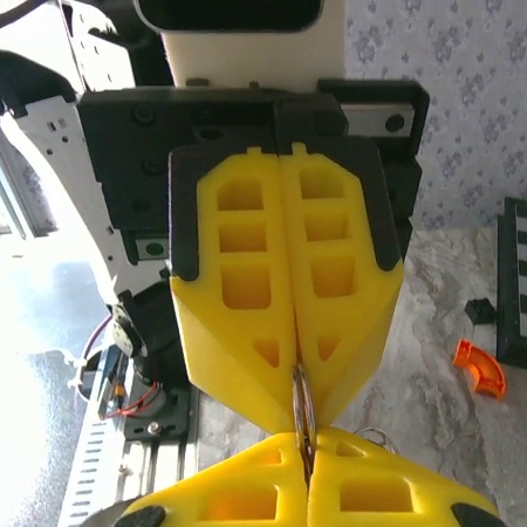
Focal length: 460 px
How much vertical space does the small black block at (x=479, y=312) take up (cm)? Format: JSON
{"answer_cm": 2.0}
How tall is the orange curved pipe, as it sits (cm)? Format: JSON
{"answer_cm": 1.8}
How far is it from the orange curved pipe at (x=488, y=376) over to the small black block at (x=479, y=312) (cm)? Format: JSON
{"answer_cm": 11.3}
